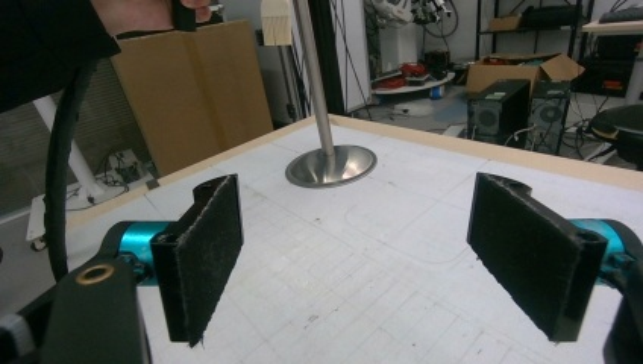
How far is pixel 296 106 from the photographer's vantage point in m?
2.453

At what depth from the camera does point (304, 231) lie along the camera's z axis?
0.389 meters

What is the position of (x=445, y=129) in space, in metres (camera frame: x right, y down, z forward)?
(0.909, -0.382, 2.422)

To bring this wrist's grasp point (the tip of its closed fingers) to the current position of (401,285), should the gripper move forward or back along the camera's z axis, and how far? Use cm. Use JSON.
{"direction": "forward", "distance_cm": 18.0}

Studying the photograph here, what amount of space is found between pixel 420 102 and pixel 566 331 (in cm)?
319.6

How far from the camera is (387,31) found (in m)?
3.296

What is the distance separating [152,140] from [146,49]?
471mm

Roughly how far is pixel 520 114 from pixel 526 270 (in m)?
2.025

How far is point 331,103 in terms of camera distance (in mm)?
1666

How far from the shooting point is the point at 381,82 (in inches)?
126.07

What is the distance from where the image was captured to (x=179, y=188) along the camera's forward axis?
559mm

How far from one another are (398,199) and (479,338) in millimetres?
202

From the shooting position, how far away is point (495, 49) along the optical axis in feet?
10.795

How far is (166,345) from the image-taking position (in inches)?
10.96

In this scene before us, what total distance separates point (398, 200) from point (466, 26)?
140.47 inches

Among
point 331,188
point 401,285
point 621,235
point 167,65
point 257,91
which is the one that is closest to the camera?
point 621,235

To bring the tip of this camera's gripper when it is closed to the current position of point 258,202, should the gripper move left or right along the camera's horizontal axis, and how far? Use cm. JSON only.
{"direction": "left", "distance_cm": 9.8}

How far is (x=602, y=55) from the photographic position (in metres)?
2.532

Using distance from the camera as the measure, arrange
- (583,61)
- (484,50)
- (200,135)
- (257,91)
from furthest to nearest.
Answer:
1. (484,50)
2. (583,61)
3. (257,91)
4. (200,135)

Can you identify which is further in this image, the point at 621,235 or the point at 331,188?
the point at 331,188

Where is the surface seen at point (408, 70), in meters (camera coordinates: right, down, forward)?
(0.847, -1.078, 3.195)

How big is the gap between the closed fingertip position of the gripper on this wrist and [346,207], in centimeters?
30.9

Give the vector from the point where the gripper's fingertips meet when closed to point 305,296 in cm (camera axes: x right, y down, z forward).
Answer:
(-2.3, 9.8, 18.8)

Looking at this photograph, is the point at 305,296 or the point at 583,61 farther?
the point at 583,61

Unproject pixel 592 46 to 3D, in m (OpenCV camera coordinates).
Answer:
(2.235, -1.118, 2.703)

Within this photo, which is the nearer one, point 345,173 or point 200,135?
point 345,173

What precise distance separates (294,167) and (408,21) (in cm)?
311.8
